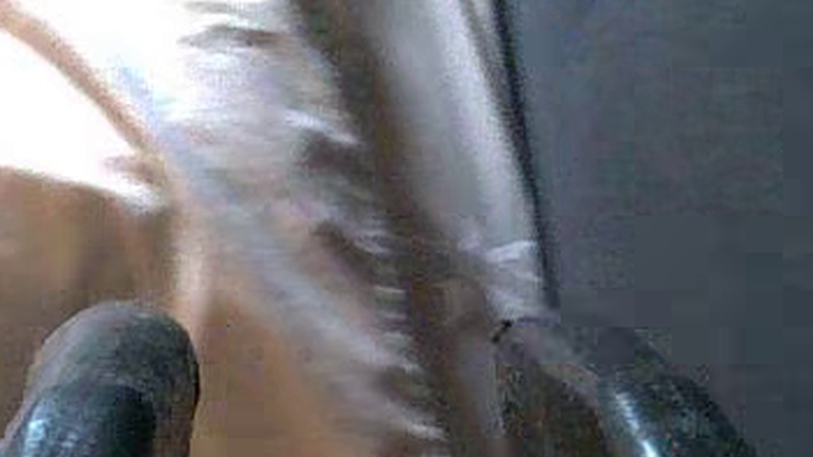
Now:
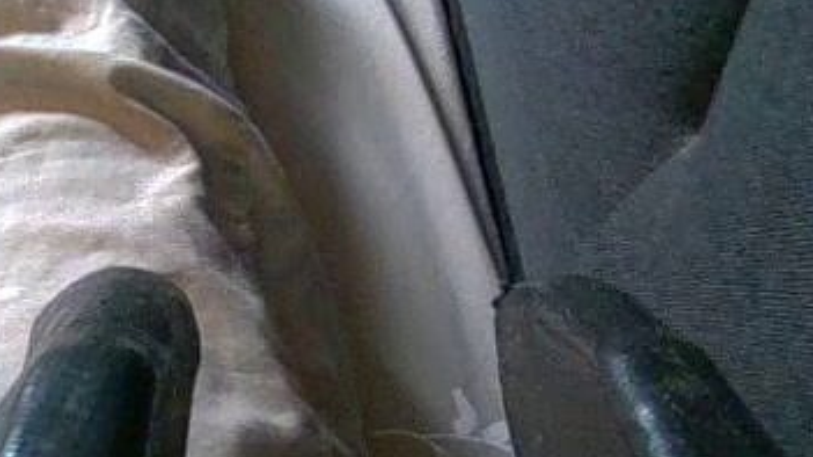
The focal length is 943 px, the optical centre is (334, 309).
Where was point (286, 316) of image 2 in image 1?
[346, 94]
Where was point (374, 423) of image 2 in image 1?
[400, 231]
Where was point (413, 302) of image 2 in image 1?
[439, 160]
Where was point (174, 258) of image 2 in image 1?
[271, 28]
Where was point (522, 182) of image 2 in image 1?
[537, 58]
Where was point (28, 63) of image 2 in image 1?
out of view
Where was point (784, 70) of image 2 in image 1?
out of view
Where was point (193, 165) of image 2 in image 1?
out of view
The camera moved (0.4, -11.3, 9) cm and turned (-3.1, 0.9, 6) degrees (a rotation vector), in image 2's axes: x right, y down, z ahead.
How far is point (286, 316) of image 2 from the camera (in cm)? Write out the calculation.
Same point in image 1: (346, 94)
Lens distortion: small
With the camera's turn undone = (346, 94) rotated by (3.1, -0.9, -6) degrees = (306, 40)
Shift in y = 40 - 316 = -276 px
Pixels from centre = 40 - 309 = -269 px
Depth = (focal length * move down - pixels from centre * move ahead) / shift = (943 * (-11.3) - (-269) * 9) / (-276) = (-10655.9 - (-2421)) / (-276) = -8234.9 / (-276) = 29.8 cm
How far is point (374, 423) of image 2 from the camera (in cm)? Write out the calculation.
Same point in image 1: (400, 231)
Lens distortion: small
With the camera's turn undone = (400, 231) rotated by (3.1, -0.9, -6) degrees = (374, 174)
Shift in y = 174 - 423 = -249 px
Pixels from centre = 174 - 309 = -135 px
Depth = (focal length * move down - pixels from centre * move ahead) / shift = (943 * (-11.3) - (-135) * 9) / (-249) = (-10655.9 - (-1215)) / (-249) = -9440.9 / (-249) = 37.9 cm
